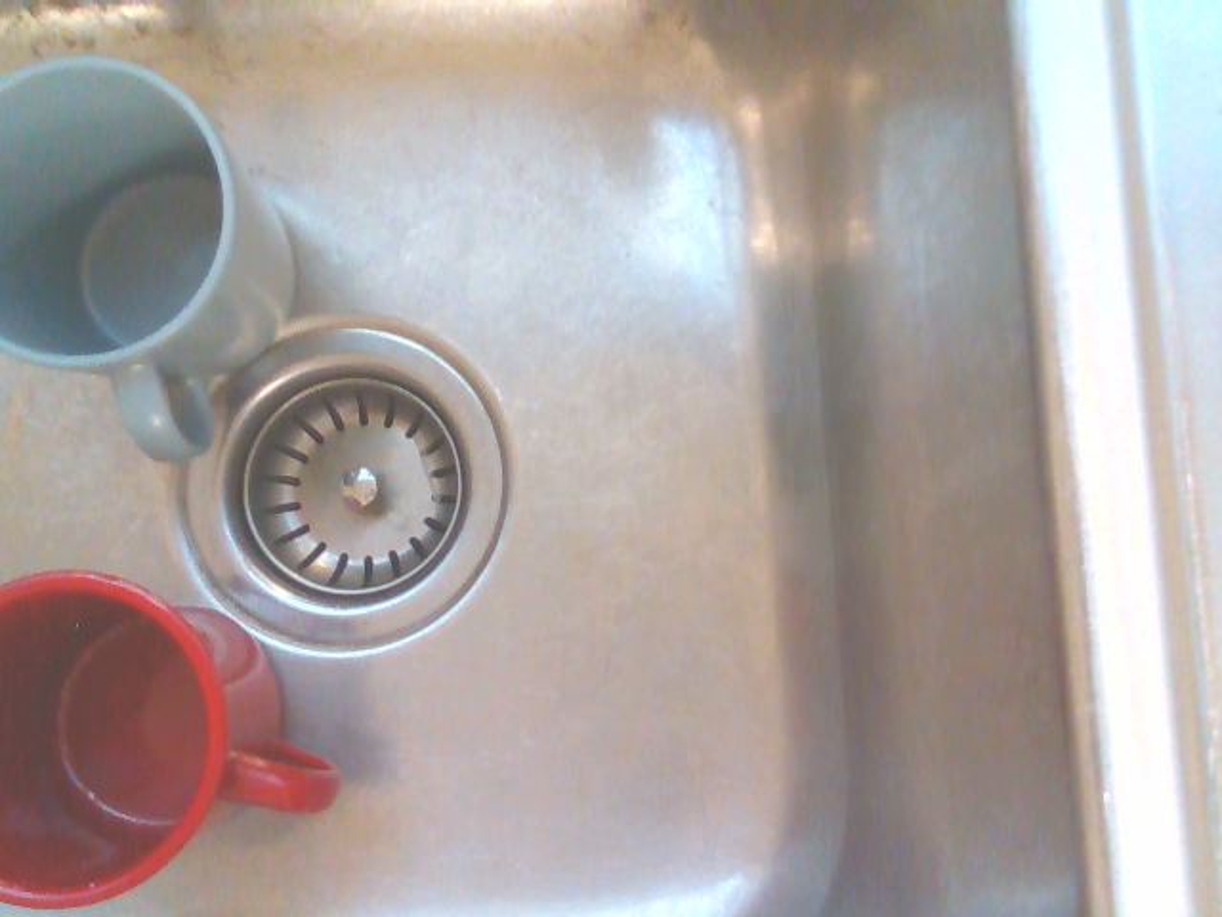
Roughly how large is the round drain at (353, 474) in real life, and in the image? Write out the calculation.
Actual size: about 7.3 cm
Edge pixels: (353, 379), (353, 595)
Size in pixels = 595 - 379 = 216 px
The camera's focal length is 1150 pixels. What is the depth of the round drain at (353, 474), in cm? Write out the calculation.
Depth = focal length * actual size / size in pixels = 1150 * 7.3 / 216 = 38.9 cm
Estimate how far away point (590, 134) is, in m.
0.398
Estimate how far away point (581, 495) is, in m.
0.391
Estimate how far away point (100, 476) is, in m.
0.387
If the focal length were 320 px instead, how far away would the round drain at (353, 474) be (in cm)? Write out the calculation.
Depth = focal length * actual size / size in pixels = 320 * 7.3 / 216 = 10.8 cm
